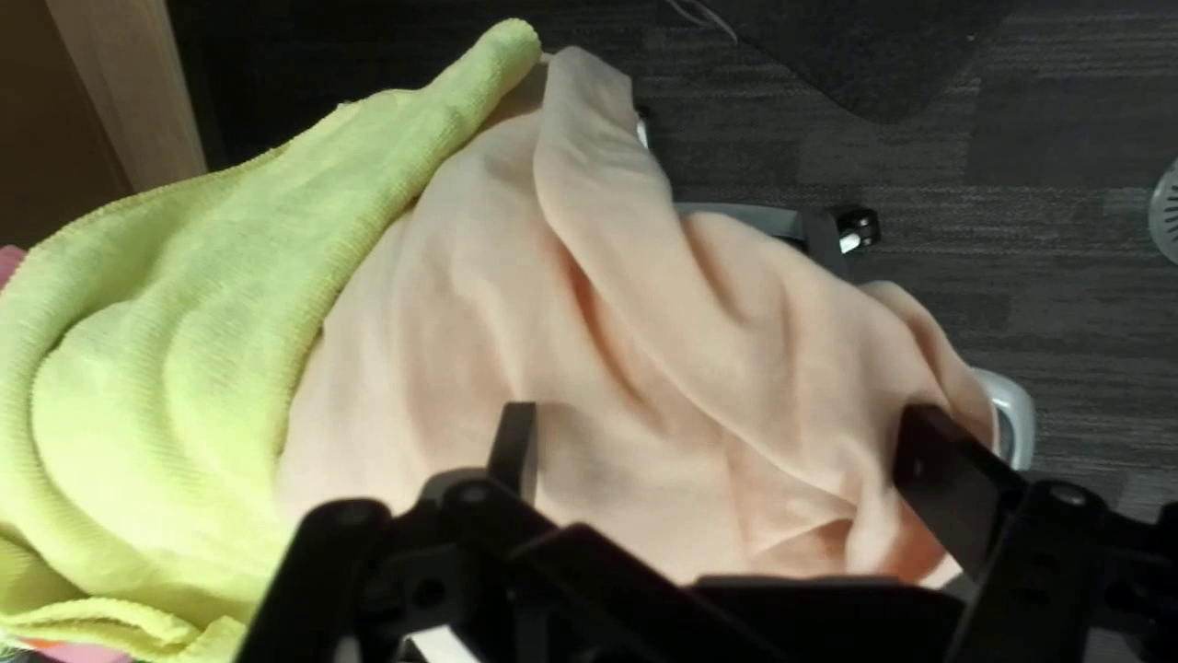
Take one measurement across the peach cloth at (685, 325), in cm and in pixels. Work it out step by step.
Actual span ~ 16.7 cm
Edges: (358, 269), (971, 374)
Apparent span = sqrt((971 - 358)**2 + (374 - 269)**2) = 622 px
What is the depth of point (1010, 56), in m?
1.16
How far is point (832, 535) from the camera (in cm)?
17.1
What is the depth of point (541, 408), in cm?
16.7
